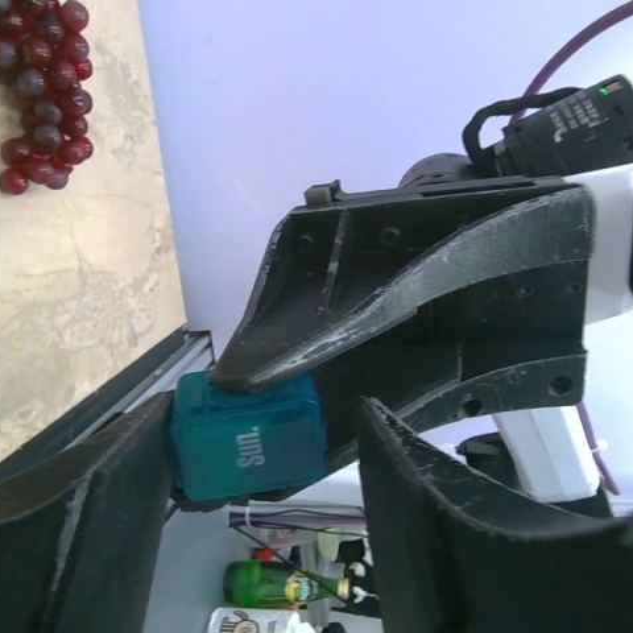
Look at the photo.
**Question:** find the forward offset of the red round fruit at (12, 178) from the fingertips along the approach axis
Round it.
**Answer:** ~0.25 m

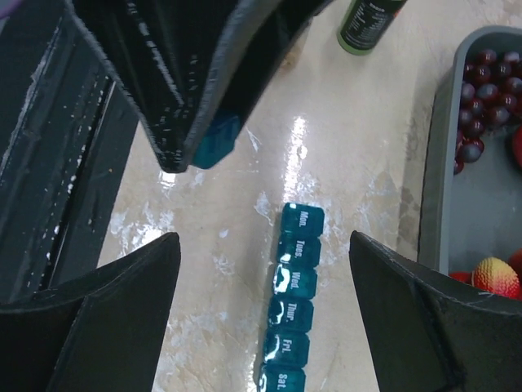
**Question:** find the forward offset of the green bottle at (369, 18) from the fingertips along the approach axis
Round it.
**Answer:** ~0.27 m

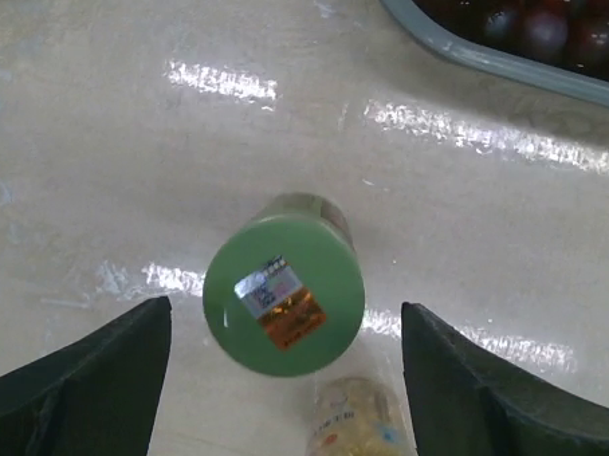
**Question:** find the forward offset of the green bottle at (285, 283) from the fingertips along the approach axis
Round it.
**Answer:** ~0.01 m

